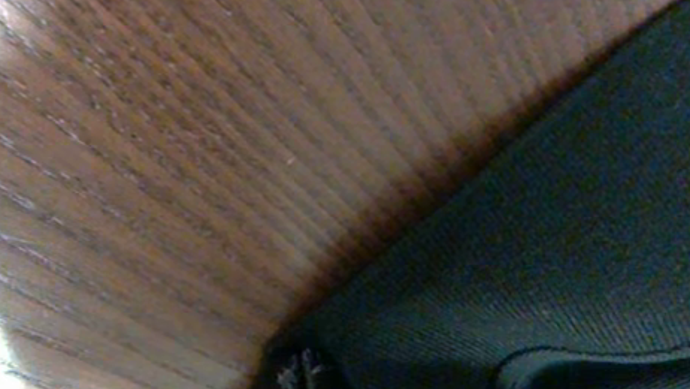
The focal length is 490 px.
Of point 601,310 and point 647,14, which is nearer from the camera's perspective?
point 647,14

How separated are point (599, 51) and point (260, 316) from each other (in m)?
0.07

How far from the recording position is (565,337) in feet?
0.36

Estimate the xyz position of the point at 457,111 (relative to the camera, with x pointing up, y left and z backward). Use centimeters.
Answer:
(1.4, -1.8, -8.3)

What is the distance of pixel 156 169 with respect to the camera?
0.217 ft

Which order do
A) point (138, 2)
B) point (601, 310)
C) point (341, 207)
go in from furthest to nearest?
point (601, 310) → point (341, 207) → point (138, 2)

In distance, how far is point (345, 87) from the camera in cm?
7.3

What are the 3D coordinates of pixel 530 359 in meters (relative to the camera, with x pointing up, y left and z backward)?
(-0.037, -0.041, -0.112)

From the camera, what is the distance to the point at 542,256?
0.10 m

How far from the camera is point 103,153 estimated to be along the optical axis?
0.06 m

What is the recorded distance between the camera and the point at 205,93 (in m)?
0.06

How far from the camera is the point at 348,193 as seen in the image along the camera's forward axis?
0.08 m

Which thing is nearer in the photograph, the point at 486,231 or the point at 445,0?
the point at 445,0

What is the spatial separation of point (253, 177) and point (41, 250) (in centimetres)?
3.2

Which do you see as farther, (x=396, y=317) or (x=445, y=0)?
(x=396, y=317)

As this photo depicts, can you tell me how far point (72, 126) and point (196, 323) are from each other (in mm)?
40

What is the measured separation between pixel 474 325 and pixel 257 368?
0.04 metres

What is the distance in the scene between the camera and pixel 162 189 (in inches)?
2.67

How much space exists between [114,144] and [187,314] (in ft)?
0.11

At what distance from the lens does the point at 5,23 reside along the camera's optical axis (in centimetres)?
5.0

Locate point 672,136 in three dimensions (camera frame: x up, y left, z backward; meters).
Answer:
(0.011, -0.062, -0.099)

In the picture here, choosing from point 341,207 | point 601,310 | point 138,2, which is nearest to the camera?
point 138,2

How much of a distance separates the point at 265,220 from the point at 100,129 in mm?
28
